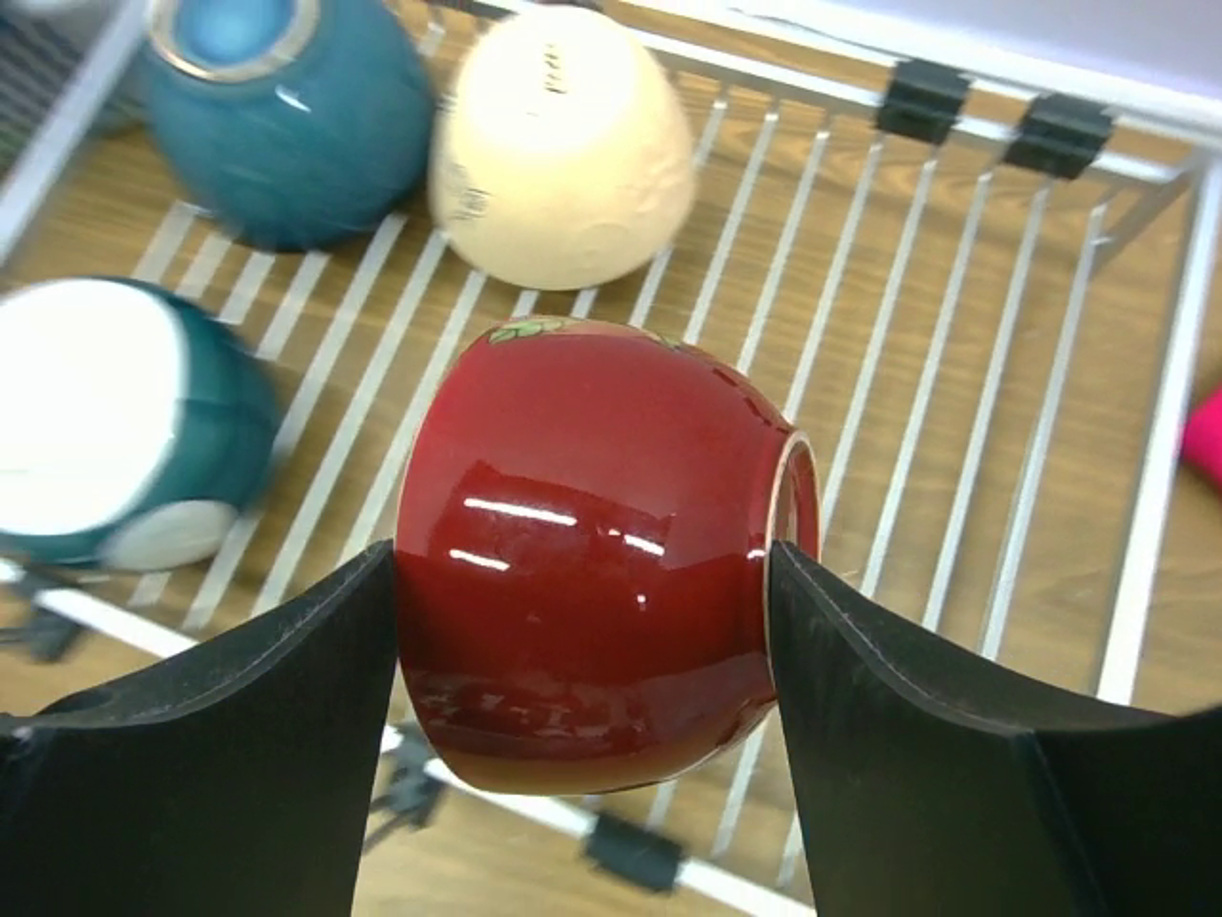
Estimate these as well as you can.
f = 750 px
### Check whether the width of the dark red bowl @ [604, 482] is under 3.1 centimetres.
No.

